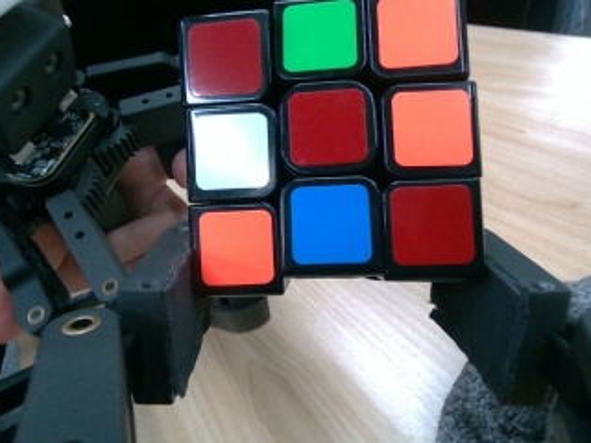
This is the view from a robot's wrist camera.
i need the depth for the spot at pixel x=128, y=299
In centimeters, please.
It's roughly 6.7 cm from the lens.
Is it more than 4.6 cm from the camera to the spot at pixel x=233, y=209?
yes
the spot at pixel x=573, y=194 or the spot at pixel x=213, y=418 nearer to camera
The spot at pixel x=213, y=418 sits closer.
